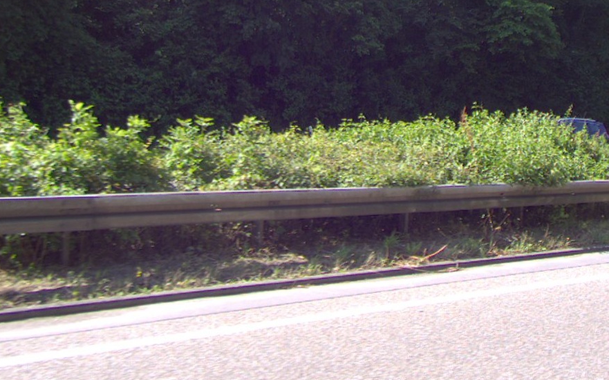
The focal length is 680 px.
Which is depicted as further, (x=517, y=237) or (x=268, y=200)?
(x=517, y=237)

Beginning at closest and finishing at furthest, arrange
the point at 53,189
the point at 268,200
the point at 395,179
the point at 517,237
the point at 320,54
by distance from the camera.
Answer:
the point at 53,189 < the point at 268,200 < the point at 395,179 < the point at 517,237 < the point at 320,54

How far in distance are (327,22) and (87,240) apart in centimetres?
2506

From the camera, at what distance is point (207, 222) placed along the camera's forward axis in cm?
759

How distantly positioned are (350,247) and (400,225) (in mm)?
1144

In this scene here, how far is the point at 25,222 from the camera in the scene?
5.77 metres

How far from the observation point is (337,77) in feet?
94.3

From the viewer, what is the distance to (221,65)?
24779mm

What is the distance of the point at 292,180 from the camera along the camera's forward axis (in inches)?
295

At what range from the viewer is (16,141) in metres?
6.50

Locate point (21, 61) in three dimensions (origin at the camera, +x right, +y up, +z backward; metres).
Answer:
(-8.89, 3.88, -20.97)

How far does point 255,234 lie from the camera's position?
7.38 metres

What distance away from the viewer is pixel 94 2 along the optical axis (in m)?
24.3

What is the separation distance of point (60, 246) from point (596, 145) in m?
8.28

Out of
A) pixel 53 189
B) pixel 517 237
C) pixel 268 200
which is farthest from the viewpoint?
pixel 517 237

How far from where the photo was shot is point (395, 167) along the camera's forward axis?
792 cm

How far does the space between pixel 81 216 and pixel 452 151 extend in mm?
5188

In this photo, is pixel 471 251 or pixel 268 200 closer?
pixel 268 200

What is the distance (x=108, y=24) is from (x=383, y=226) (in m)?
20.6

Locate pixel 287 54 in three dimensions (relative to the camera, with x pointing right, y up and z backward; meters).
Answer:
(-0.61, 4.77, -24.60)

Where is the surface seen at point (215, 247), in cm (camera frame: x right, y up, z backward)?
(-92, -56, -712)

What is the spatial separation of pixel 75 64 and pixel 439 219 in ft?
54.9

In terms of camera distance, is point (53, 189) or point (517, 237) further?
point (517, 237)
